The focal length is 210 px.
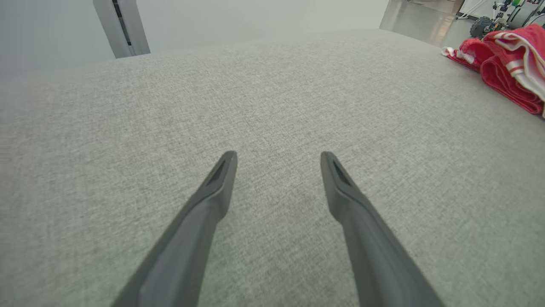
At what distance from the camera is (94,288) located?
0.08m

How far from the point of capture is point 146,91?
0.567 ft

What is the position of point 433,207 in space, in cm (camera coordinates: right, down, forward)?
(9.4, 3.7, 11.9)

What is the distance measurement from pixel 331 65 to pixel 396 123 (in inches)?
4.34

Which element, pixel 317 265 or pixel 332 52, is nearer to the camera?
pixel 317 265

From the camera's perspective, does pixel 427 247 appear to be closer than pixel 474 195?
Yes

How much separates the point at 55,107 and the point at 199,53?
15.5 cm

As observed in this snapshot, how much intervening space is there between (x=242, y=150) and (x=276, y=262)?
0.224 feet

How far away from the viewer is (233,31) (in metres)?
0.58

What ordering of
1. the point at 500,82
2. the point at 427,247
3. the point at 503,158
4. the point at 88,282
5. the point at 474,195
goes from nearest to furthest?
the point at 88,282
the point at 427,247
the point at 474,195
the point at 503,158
the point at 500,82

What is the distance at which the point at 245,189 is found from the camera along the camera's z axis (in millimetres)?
114

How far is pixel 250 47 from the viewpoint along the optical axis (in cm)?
27.8

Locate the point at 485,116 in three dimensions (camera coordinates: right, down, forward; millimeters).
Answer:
(220, -29, 207)

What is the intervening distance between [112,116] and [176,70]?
82 mm

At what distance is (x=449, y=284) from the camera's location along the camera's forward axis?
0.302ft

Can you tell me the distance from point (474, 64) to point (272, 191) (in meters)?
0.37

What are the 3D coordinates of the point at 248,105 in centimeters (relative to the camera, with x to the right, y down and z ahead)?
(-2.1, -3.3, 16.9)

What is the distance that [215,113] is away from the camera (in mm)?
158

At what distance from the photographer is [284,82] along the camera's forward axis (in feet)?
0.67

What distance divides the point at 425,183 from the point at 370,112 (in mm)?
73

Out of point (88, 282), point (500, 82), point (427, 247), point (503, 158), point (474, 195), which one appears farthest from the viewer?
point (500, 82)

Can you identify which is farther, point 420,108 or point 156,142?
point 420,108

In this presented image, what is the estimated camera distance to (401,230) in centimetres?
10.6
